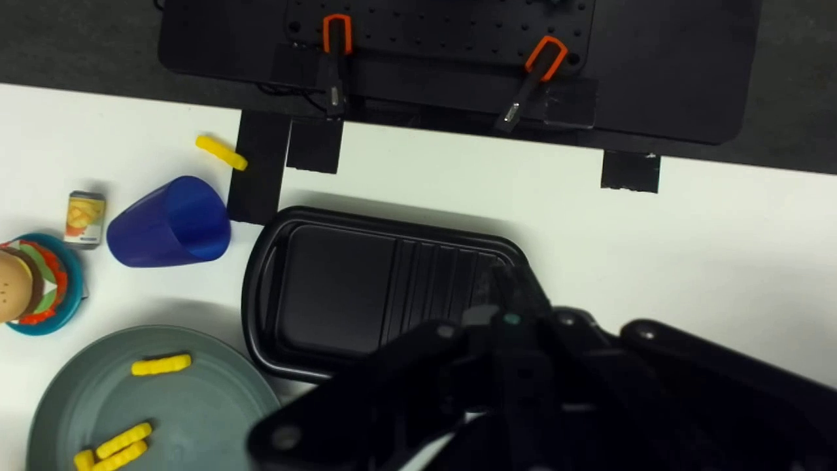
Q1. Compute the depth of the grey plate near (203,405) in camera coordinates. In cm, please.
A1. 45.3 cm

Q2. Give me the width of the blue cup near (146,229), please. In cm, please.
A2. 6.9 cm

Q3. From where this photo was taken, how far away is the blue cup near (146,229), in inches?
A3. 15.8 in

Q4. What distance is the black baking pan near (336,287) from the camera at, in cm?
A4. 44.2 cm

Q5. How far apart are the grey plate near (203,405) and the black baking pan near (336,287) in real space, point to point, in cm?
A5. 17.0 cm

